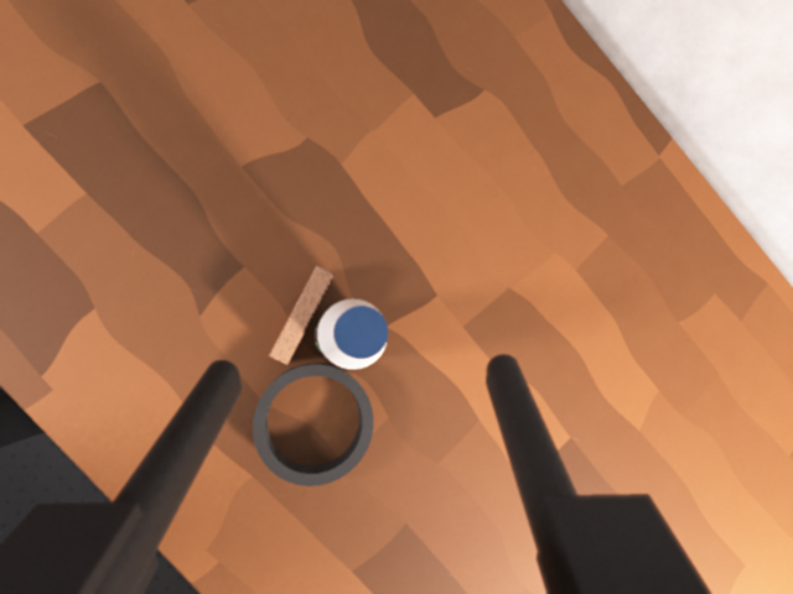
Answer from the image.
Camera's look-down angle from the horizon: 77°
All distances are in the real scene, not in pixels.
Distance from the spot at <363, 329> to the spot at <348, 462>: 16 cm
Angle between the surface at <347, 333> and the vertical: 90°
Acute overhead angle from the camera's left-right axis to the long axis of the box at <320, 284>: 64°
